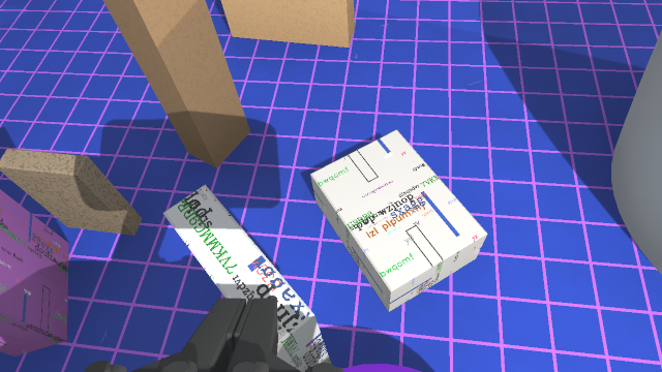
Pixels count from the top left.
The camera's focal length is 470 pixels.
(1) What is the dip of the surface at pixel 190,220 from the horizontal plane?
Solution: 0 degrees
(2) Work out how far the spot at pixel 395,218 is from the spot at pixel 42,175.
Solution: 16.1 centimeters
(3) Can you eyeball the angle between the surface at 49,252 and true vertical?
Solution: 0 degrees
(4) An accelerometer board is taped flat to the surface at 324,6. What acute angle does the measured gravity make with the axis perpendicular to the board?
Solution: 90 degrees
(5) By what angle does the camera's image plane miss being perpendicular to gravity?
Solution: 33 degrees
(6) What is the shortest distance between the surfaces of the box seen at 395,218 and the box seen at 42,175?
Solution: 9.8 centimeters
